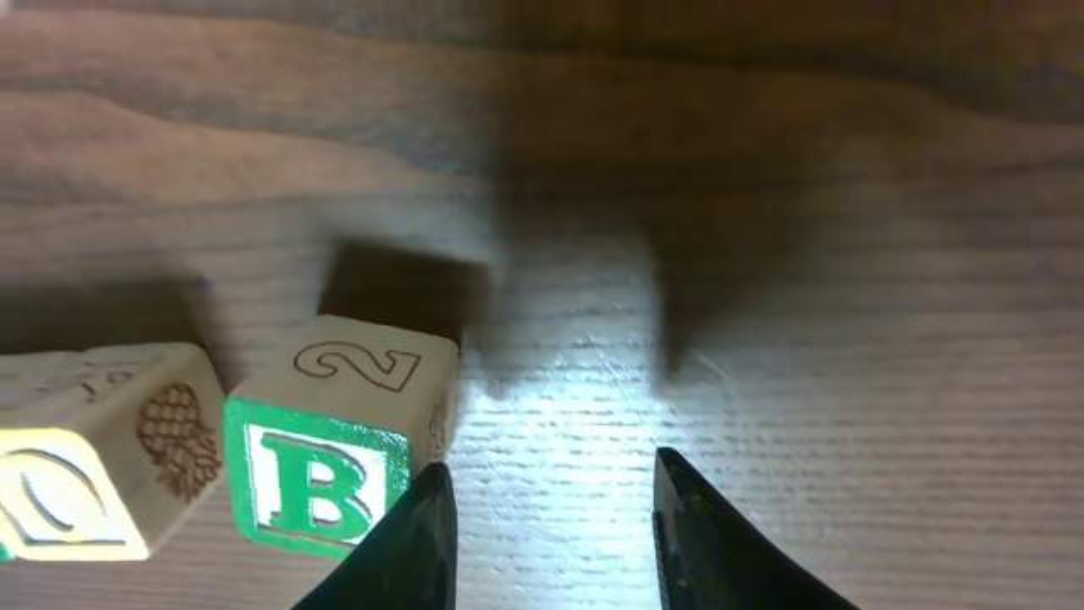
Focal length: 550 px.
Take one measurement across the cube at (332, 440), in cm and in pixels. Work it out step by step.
Physical size ≈ 4.1 cm
Edge pixels: (310, 552), (356, 321)
Size in the image = √((356 − 310)² + (552 − 321)²) = 236 px
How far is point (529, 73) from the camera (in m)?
0.087
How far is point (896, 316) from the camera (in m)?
0.095
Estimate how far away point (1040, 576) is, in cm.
11.3
